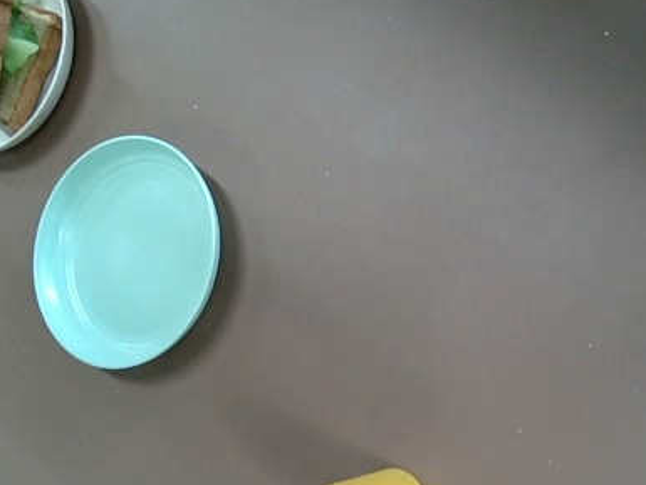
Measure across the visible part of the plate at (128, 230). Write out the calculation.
True size ~ 19.7 cm
Edge pixels: (126, 136), (126, 366)
Size in pixels = 366 - 136 = 230 px
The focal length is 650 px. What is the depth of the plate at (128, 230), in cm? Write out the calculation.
Distance from the camera = focal length * true size / size in pixels = 650 * 19.7 / 230 = 55.7 cm
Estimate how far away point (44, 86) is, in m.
0.615
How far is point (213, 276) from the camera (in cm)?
51.4
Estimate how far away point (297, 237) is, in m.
0.510
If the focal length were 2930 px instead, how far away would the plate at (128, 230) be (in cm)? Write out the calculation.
Distance from the camera = focal length * true size / size in pixels = 2930 * 19.7 / 230 = 251.0 cm
